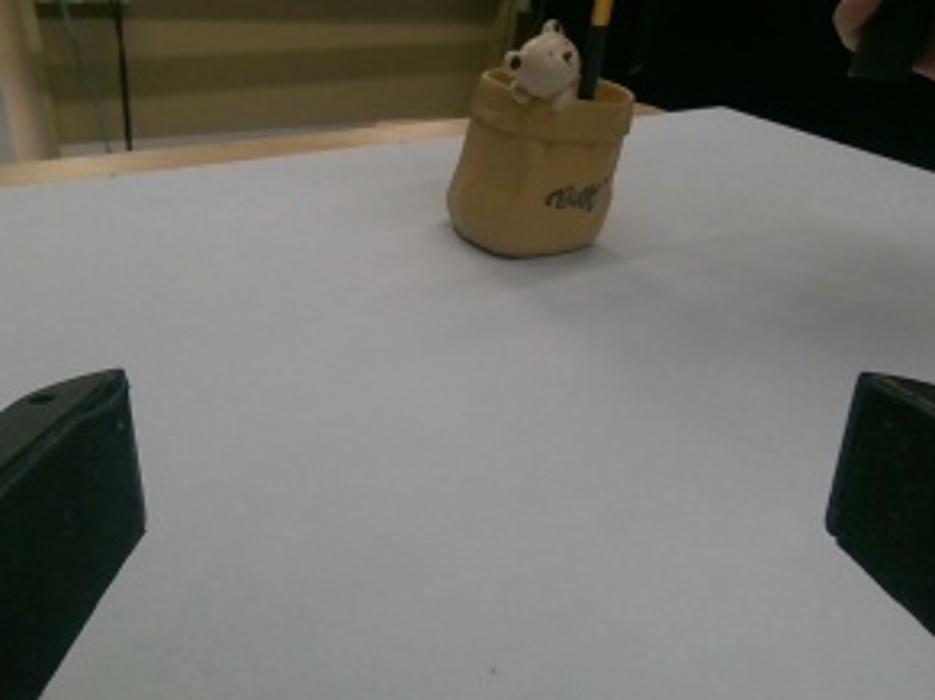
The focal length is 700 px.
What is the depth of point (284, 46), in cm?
161.0
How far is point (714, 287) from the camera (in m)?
0.350
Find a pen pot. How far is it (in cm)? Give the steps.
Location: (531, 187)
Opposite edges: (464, 145), (613, 184)
Apparent size = √((613 - 464)² + (184 - 145)²) = 154 px
Physical size ≈ 7.7 cm
Distance from the camera = focal length × physical size / apparent size = 700 × 7.7 / 154 = 35.0 cm
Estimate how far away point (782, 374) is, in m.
0.287
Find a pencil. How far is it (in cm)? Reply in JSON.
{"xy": [592, 56], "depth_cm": 30.3}
